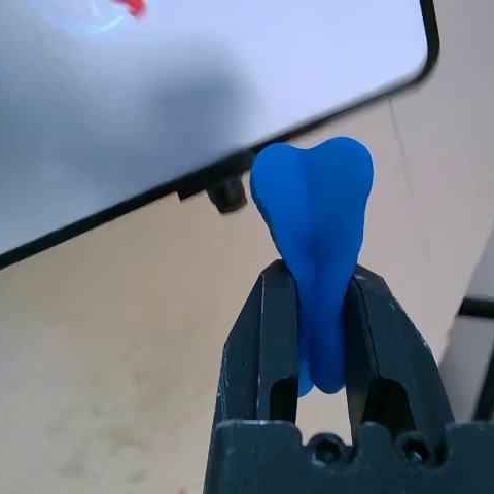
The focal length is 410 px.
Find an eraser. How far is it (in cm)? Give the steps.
Pixel: (313, 237)
Edges: (309, 148), (331, 393)
Size in the image = √((331 - 309)² + (393 - 148)²) = 246 px
Actual size ≈ 6.5 cm
Distance from the camera = focal length × actual size / size in the image = 410 × 6.5 / 246 = 10.8 cm
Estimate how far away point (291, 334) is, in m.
0.085
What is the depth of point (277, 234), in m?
0.104
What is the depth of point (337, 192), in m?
0.104
